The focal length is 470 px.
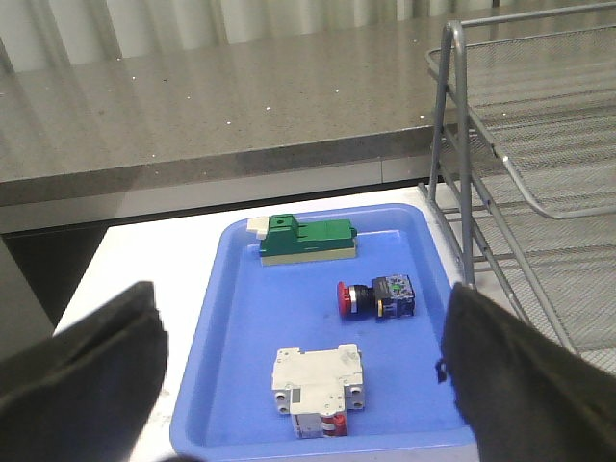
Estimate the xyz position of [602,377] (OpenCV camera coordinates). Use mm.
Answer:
(44, 25, 71)

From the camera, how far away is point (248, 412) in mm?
422

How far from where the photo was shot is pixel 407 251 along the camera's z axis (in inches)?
22.71

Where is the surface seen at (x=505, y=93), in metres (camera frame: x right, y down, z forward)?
(0.230, -0.135, 0.554)

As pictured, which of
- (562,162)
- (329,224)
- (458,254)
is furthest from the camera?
(329,224)

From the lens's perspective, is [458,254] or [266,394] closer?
[266,394]

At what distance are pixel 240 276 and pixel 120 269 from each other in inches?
6.77

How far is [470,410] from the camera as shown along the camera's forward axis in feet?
0.325

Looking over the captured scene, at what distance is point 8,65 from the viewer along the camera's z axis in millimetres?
1217

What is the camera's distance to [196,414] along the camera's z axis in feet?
1.342

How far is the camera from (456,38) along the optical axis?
0.423m

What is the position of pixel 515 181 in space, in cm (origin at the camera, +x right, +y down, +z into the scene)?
(15.9, -2.2, 36.4)

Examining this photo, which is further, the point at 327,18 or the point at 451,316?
the point at 327,18

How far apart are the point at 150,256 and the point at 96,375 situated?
1.949 feet

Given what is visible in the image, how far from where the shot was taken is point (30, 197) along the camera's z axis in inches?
27.38

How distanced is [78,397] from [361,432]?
1.189 feet

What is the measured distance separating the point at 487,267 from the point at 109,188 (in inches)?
20.70

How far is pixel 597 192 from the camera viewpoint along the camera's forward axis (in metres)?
0.377

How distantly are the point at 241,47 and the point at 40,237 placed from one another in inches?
25.30

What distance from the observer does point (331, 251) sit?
57.6 centimetres

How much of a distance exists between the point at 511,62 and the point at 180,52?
2.753 ft

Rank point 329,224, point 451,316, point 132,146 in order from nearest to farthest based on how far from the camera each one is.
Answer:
point 451,316, point 329,224, point 132,146

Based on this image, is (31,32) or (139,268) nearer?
(139,268)
